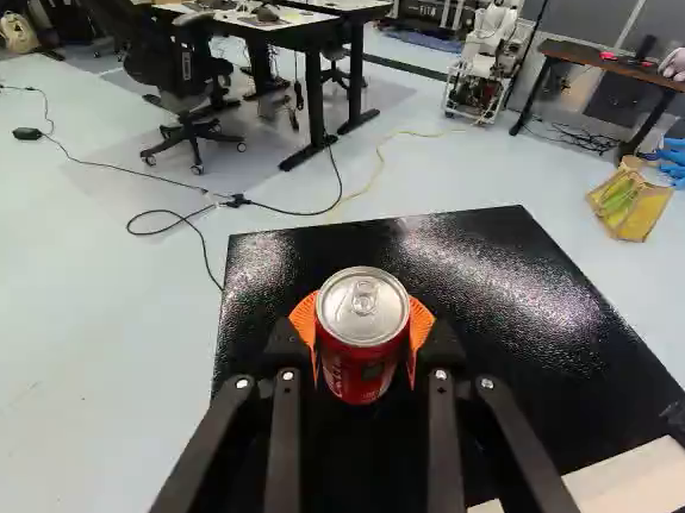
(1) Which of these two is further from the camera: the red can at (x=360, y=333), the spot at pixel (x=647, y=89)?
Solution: the spot at pixel (x=647, y=89)
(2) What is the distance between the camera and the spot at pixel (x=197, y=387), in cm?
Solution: about 101.9 cm
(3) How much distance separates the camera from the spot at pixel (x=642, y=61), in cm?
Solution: about 201.0 cm
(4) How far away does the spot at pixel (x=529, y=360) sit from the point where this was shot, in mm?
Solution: about 292 mm
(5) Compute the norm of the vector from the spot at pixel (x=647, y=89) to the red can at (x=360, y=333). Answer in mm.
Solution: about 3462 mm
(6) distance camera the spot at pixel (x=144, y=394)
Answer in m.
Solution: about 1.000 m
